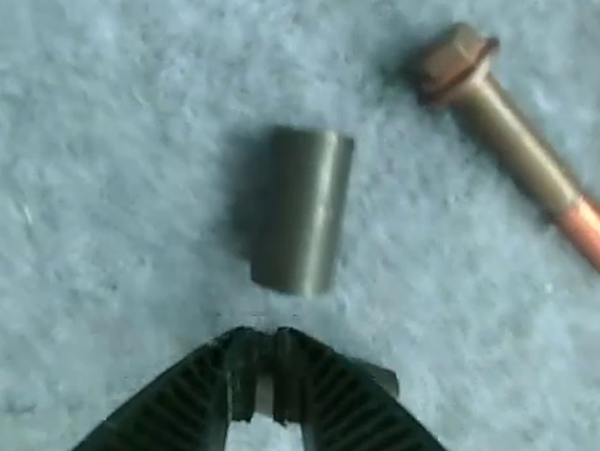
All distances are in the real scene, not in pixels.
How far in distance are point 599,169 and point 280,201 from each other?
0.076 m

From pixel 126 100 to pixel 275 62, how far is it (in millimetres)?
32

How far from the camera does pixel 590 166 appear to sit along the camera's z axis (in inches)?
5.33

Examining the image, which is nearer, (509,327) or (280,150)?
(280,150)

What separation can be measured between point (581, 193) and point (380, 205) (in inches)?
1.72

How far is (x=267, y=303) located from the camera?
0.134 meters

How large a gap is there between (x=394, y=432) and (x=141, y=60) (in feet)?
0.288

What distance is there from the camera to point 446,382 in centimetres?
14.1

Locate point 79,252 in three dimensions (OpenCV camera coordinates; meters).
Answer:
(-0.048, 0.006, 0.128)

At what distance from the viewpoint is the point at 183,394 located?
0.102 m

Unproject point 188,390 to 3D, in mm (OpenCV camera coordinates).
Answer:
(-20, 29, 103)

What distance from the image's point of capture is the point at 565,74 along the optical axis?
131 millimetres

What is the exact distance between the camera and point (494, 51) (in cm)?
11.5

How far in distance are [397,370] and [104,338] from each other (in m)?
0.068

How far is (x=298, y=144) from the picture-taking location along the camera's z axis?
11.5 cm

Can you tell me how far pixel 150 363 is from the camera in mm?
134

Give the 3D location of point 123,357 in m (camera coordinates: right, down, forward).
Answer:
(-0.040, 0.030, 0.133)

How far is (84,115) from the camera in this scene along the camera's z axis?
0.405ft

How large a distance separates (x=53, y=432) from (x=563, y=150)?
0.133 m
